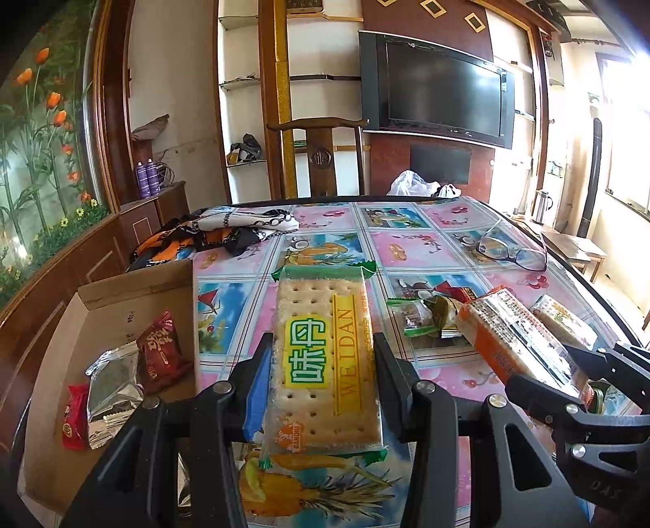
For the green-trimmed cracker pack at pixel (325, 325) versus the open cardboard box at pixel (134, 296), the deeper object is the open cardboard box.
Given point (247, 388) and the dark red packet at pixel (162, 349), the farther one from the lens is the dark red packet at pixel (162, 349).
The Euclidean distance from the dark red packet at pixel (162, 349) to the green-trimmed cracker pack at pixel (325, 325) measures 155mm.
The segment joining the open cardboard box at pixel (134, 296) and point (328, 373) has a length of 311mm.
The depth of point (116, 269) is 944mm.
